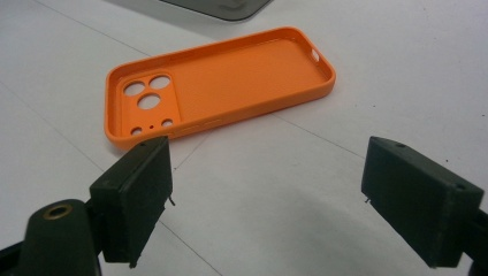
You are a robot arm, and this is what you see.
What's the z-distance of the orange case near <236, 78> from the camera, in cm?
18cm
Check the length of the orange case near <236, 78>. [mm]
157mm
